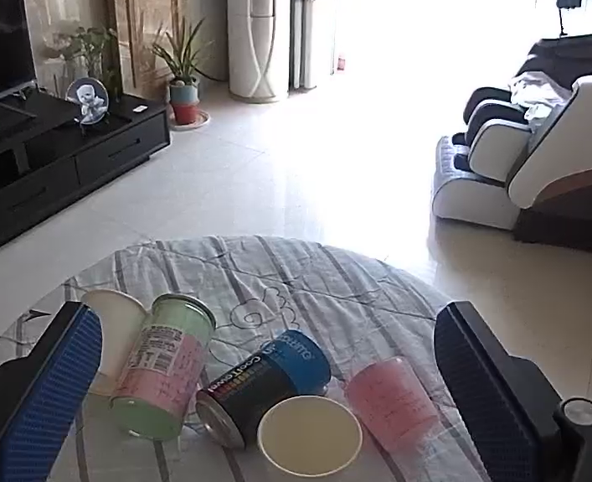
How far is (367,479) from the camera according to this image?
0.409m

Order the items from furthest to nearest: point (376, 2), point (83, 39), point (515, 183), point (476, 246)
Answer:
point (376, 2) → point (83, 39) → point (476, 246) → point (515, 183)

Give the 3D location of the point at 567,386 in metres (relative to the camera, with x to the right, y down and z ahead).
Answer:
(0.790, 0.447, 1.322)

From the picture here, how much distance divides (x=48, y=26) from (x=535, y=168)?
6.732ft

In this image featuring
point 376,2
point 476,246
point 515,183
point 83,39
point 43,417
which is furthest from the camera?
point 376,2

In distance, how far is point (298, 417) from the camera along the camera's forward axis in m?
0.375

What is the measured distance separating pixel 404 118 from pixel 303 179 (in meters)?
0.899

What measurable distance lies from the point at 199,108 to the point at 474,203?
1.491 meters

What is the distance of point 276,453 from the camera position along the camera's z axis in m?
0.357

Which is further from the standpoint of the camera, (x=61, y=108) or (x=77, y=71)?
(x=77, y=71)

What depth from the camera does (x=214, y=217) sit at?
193.9 centimetres

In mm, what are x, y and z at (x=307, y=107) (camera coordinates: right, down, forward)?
(69, -746, 2838)

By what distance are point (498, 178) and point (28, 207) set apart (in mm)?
1748

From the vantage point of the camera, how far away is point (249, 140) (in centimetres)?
248.2

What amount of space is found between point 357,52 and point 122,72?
5.713 feet

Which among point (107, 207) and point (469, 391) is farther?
point (107, 207)

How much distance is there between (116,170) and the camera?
2094 mm

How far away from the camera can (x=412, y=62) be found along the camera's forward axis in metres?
3.270

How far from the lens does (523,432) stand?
3.14 inches

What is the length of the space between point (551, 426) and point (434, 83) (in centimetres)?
329.6

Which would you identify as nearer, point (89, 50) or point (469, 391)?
point (469, 391)

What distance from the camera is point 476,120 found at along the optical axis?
6.161 ft

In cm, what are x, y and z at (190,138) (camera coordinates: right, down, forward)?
(-51.6, -49.6, 245.5)
